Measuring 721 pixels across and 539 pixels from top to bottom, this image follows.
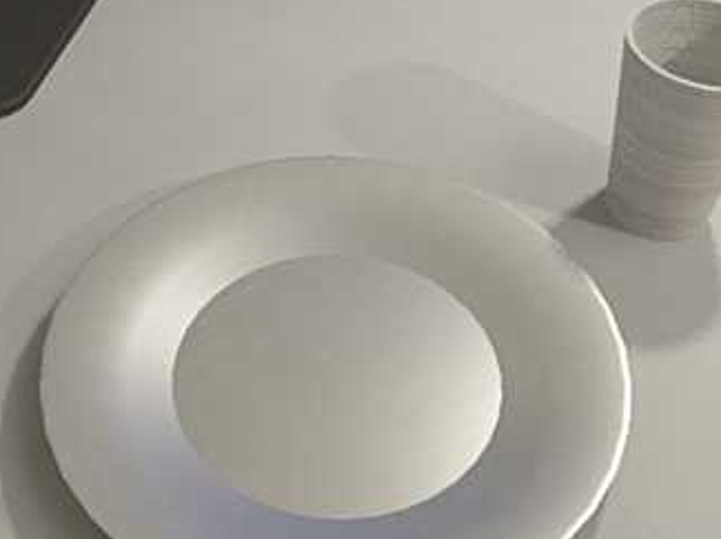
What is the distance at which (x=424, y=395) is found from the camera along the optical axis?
21.93 inches

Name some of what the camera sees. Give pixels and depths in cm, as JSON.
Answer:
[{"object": "cup", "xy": [684, 120], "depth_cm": 57.0}, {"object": "plate", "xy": [336, 391], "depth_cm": 55.6}]

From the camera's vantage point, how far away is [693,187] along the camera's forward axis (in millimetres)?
606

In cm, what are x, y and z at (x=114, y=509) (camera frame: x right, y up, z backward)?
(-9.9, -9.6, -49.0)

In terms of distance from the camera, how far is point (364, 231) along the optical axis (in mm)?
622

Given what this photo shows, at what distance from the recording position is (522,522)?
500mm

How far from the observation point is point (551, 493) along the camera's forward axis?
51.0 centimetres

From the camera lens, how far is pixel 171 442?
53.0 centimetres

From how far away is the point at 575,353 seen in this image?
56.4 cm

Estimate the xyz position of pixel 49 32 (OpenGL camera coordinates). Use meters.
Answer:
(-0.191, 0.146, -0.723)

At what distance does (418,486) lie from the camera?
524mm
